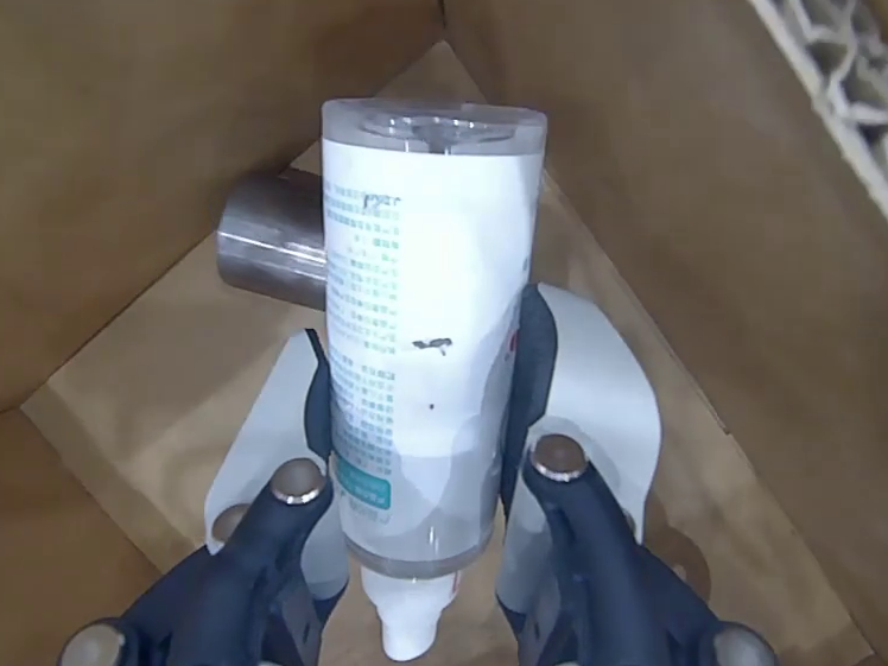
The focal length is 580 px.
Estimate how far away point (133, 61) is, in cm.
9.7
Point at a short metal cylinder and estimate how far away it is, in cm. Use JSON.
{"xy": [271, 253], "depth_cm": 17.7}
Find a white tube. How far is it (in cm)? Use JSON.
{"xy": [425, 276], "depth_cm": 9.3}
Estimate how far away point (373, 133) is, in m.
0.086
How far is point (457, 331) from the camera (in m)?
0.097
